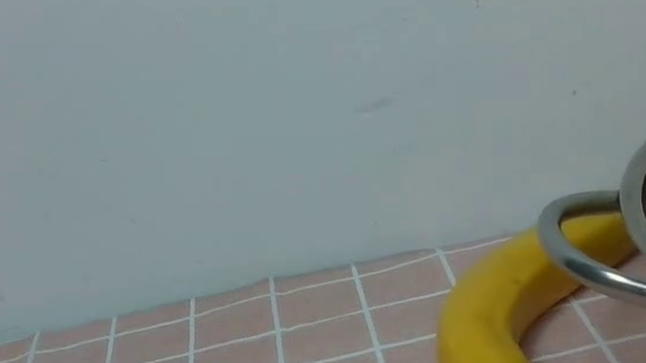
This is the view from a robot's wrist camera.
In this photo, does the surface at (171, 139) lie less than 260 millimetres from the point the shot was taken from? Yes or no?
no
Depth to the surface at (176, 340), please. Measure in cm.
That's 49.7 centimetres.
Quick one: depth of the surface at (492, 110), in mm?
About 550 millimetres from the camera.
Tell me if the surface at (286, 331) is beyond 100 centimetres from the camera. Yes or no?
no
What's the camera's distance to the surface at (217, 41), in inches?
It's about 20.4 inches away.
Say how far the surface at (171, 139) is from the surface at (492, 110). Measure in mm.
They're about 162 millimetres apart.
